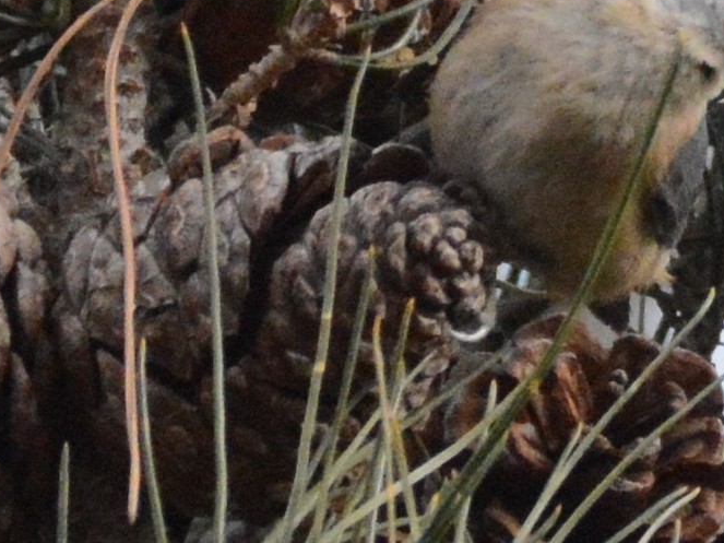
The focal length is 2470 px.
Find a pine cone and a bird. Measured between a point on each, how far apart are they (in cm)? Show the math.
Pine cone: at (258, 305), depth: about 37.0 cm
Bird: at (604, 101), depth: about 43.5 cm
Difference in the image plane: about 5.9 cm
Depth difference = 43.5 - 37.0 = 6.5 cm
Total distance = sqrt(difference in the image plane^2 + depth difference^2) = sqrt(5.9^2 + 6.5^2) = 8.8 cm
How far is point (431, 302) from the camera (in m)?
0.356
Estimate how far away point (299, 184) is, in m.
0.375
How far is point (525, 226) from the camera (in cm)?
43.2
